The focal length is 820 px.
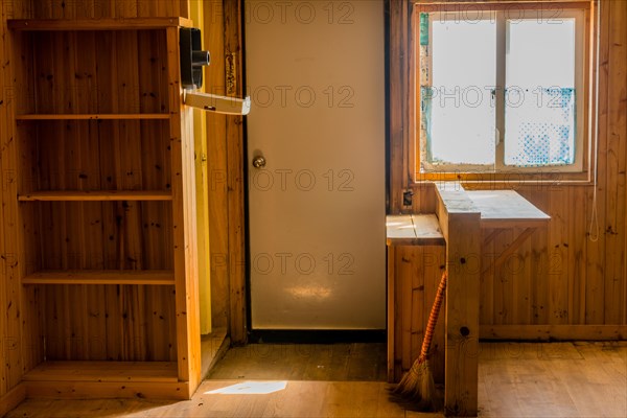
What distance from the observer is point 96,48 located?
3912 mm

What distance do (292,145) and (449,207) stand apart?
1.41 meters

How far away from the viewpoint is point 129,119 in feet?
12.9

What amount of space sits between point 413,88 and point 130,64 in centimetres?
161

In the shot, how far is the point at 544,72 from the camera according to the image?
4.62 metres

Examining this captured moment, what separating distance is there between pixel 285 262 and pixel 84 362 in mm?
1306

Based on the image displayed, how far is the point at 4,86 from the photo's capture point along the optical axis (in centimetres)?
367

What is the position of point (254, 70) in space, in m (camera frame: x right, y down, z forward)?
(-0.34, -0.79, 4.69)

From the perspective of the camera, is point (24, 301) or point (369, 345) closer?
point (24, 301)

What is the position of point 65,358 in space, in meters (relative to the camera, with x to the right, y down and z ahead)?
(-1.24, 0.75, 4.11)

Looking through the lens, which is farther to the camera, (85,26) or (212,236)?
(212,236)

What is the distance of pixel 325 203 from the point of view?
477 centimetres

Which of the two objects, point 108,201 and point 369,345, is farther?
point 369,345

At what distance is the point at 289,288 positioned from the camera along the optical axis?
486cm

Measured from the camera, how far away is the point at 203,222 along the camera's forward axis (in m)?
4.75

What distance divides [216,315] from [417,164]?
147 centimetres

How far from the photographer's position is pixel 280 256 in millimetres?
4820

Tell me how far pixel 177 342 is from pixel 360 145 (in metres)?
1.57

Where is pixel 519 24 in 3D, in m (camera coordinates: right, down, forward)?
(1.15, -1.03, 4.59)

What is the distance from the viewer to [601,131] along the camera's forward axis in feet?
15.0

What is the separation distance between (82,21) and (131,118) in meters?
0.48
